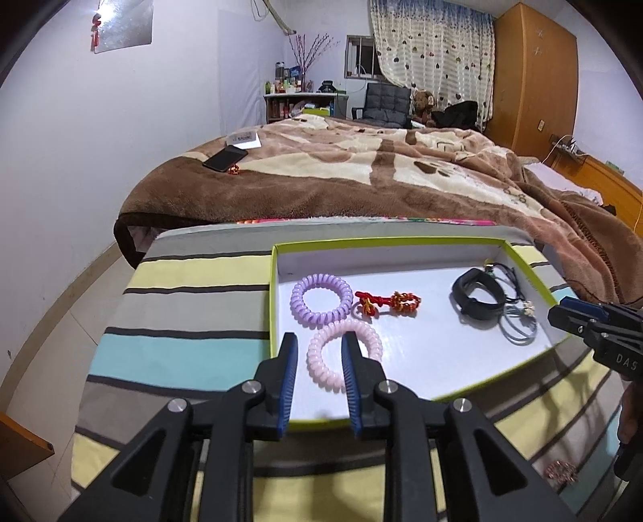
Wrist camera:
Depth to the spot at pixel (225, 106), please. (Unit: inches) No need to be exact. ~60in
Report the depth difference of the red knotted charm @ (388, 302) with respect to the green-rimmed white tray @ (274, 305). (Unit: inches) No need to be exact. ~1in
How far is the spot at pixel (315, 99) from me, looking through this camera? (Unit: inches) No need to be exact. ~77in
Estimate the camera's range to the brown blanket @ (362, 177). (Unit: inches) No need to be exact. ~24in
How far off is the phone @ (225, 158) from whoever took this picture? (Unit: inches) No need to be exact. ~26in
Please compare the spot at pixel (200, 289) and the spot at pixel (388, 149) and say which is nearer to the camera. the spot at pixel (200, 289)
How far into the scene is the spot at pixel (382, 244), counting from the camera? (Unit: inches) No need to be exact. ~9in
